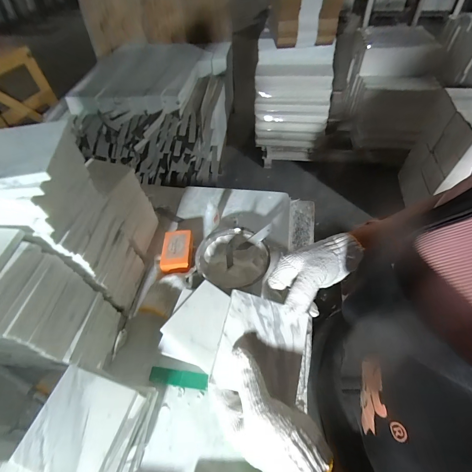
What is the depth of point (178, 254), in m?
0.54
